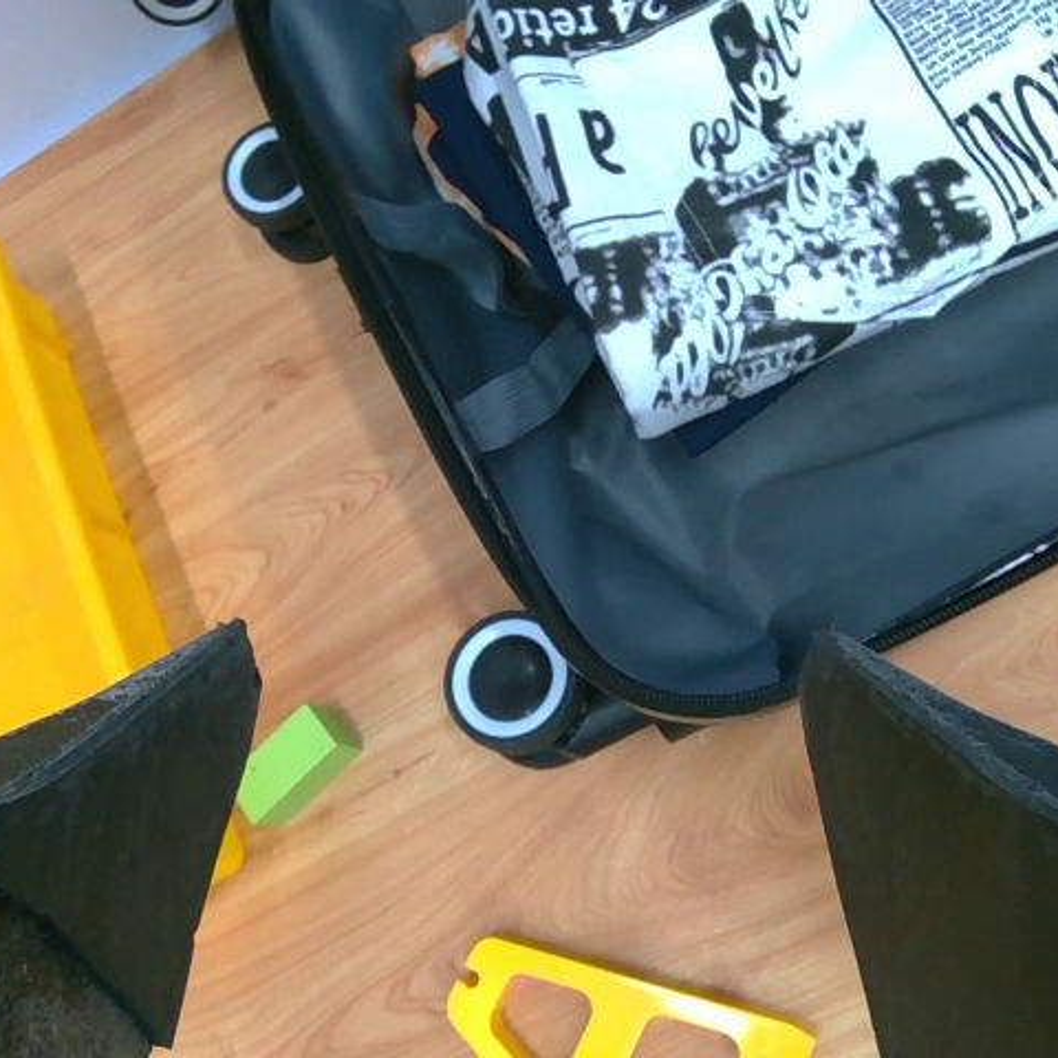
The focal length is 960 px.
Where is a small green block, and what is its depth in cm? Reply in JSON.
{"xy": [303, 754], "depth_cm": 39.8}
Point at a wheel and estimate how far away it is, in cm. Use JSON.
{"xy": [530, 710], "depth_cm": 35.0}
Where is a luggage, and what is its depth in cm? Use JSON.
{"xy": [997, 430], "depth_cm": 32.6}
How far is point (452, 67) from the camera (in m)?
0.42
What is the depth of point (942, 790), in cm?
9.9
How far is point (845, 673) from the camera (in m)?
0.13
